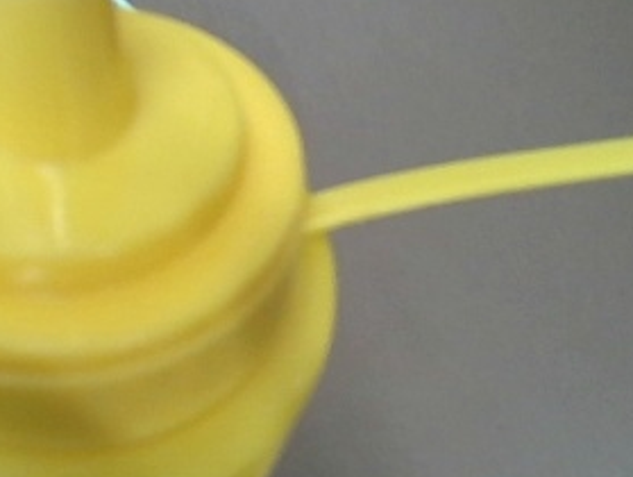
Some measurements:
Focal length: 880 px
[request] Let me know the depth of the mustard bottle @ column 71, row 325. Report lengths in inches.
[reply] It's 2.9 inches away.
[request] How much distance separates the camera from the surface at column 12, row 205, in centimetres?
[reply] About 7.3 centimetres.
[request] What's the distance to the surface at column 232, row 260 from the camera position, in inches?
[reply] Depth: 3.2 inches.
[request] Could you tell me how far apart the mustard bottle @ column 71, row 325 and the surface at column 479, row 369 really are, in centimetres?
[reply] Approximately 31.5 centimetres.
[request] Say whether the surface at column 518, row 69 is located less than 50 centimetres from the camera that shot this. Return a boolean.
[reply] true
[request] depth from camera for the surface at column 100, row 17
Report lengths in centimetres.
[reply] Approximately 7.5 centimetres.
